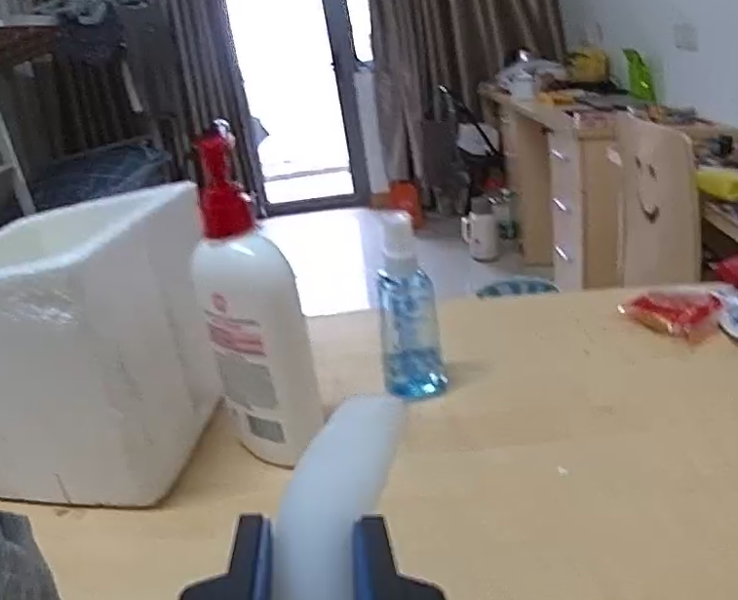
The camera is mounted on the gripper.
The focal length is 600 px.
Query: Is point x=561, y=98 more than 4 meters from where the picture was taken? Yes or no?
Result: No
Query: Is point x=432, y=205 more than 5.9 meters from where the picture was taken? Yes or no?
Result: No
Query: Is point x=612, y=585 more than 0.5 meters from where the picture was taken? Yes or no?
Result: No
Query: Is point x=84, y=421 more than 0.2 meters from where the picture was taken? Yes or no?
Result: Yes
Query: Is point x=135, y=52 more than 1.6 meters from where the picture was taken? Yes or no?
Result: Yes
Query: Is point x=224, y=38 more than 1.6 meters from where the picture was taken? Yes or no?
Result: Yes
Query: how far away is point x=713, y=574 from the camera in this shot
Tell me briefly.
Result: That's 0.24 meters.
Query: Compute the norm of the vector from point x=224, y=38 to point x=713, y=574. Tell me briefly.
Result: 3.75 meters or so.
